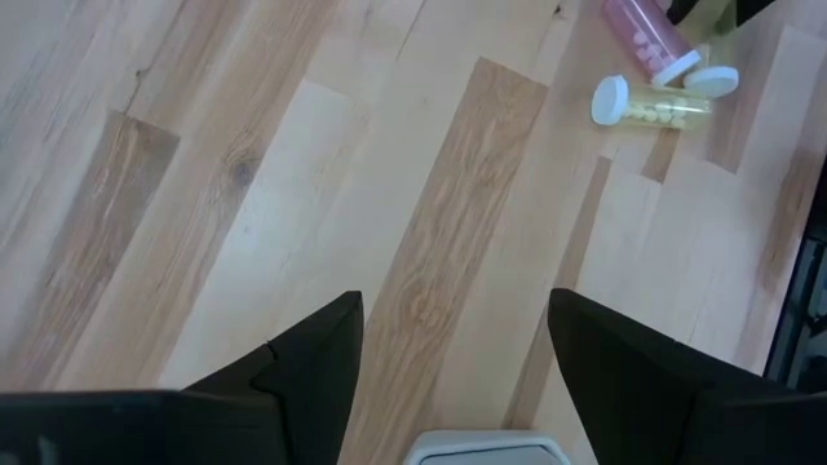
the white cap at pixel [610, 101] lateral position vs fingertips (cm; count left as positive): -10
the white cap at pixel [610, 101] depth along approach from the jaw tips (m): 0.15
